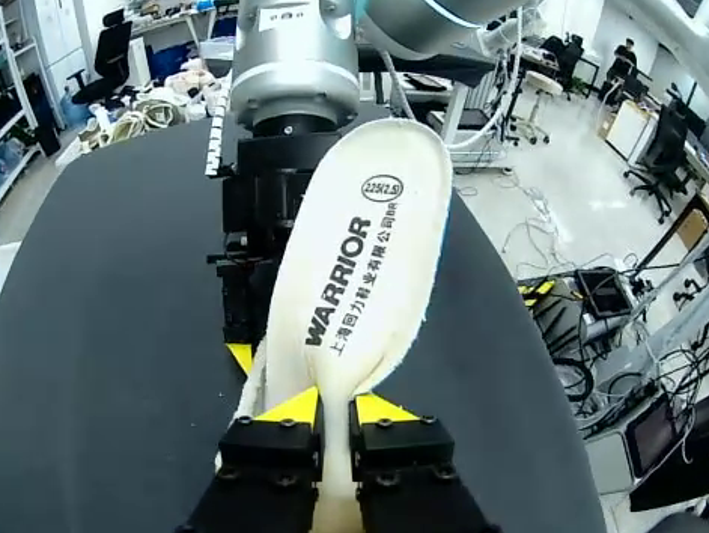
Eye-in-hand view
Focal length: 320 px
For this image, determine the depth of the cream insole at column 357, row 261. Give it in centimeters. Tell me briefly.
About 12.6 cm from the camera.
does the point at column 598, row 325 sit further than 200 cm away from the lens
No
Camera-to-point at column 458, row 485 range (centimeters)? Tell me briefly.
About 6.1 cm from the camera.
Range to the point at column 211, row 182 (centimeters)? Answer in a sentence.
The depth is 39.0 cm.
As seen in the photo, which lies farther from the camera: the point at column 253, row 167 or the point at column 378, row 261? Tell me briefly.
the point at column 253, row 167
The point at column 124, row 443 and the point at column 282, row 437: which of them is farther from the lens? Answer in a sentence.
The farther one is the point at column 124, row 443.
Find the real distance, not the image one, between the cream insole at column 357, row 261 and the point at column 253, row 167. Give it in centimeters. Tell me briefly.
Somewhere around 10.8 cm.
